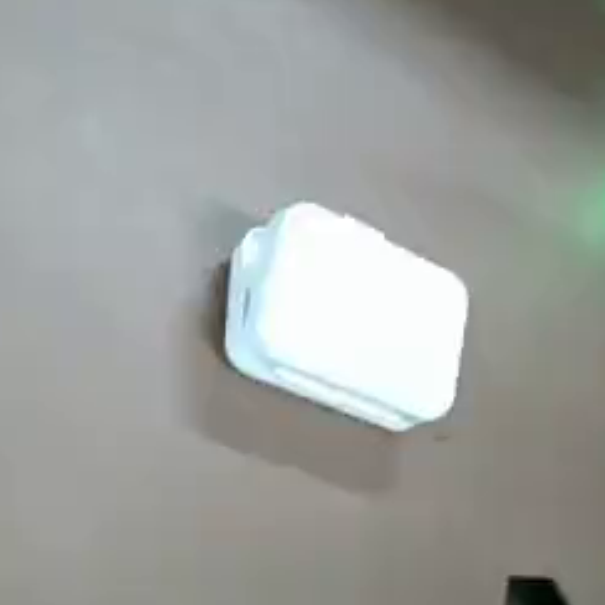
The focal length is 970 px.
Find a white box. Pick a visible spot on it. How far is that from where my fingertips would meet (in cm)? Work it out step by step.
Where the fingertips would meet: pixel (228, 593), depth ≈ 15.6 cm
White box: pixel (343, 316), depth ≈ 41.7 cm
Forward = object depth - fingertip depth = 41.7 - 15.6 = 26.1 cm
Right of the fingertips ≈ 3.6 cm
Down from the fingertips ≈ -3.6 cm
Straight-line distance = √(forward² + right² + down²) = √(26.1² + 3.6² + (-3.6)²) = 26.6 cm
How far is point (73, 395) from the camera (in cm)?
37.3
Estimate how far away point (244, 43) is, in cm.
54.7
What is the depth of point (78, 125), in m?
0.44
